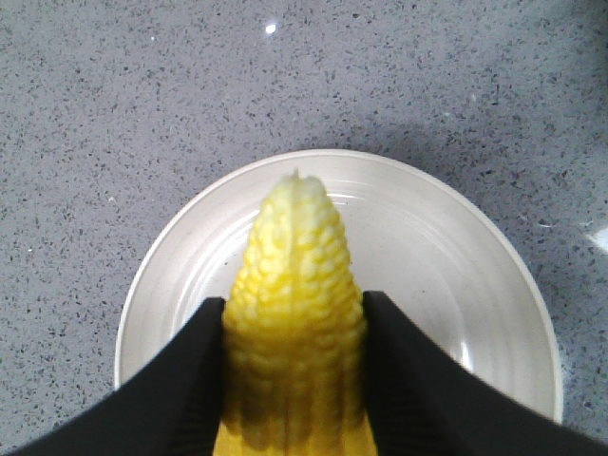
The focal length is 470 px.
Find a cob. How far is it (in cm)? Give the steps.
Location: (294, 322)
Edges: (223, 314), (362, 314)
Size in the image = 362 - 223 = 139 px
Physical size ≈ 3.1 cm
Distance = focal length * physical size / size in the image = 470 * 3.1 / 139 = 10.5 cm
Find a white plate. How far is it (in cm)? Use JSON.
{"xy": [425, 247], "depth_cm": 21.7}
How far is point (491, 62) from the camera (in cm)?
23.6
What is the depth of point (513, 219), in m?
0.221
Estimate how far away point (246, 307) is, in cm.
9.9
